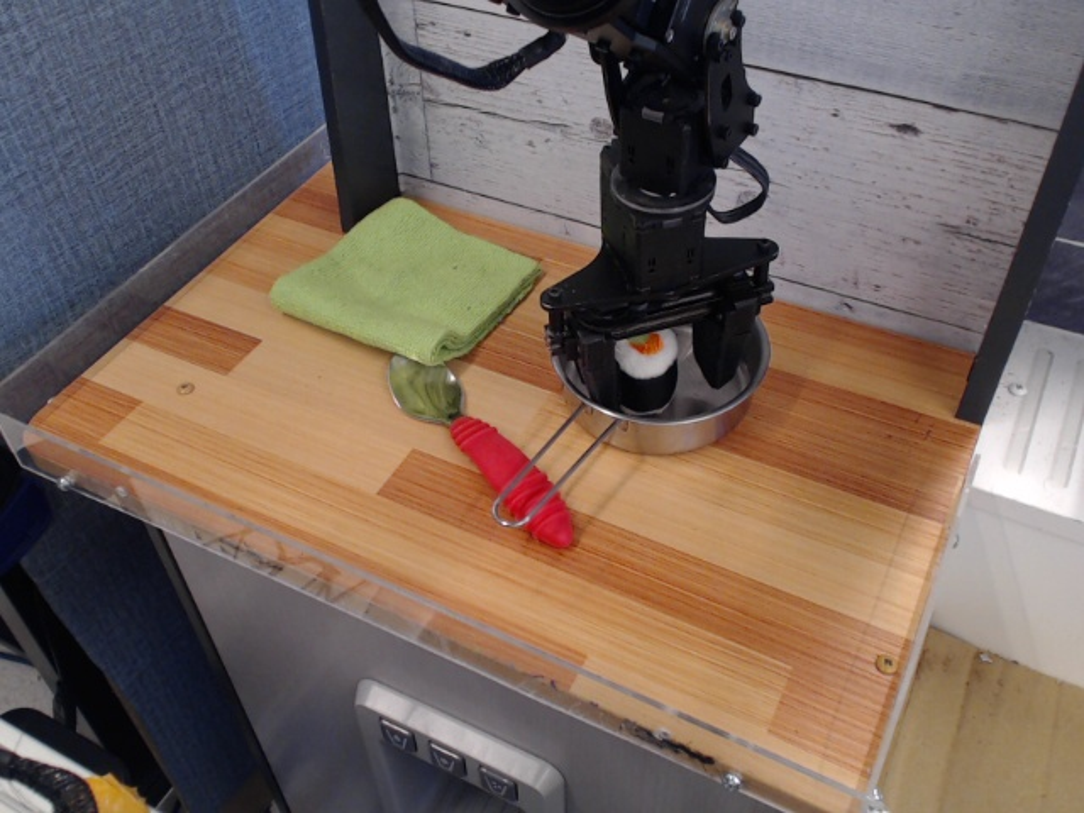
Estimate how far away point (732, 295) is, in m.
0.434
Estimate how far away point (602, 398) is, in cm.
44.8
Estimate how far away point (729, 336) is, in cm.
44.3
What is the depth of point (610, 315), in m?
0.435
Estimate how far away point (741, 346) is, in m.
0.450
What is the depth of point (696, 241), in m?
0.404
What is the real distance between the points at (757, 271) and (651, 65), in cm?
12.8
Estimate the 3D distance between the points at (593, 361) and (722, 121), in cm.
11.4
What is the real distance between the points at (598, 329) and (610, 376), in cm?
2.5
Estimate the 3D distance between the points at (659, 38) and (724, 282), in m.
0.143
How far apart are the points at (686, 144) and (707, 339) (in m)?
0.119
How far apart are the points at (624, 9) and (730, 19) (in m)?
0.079
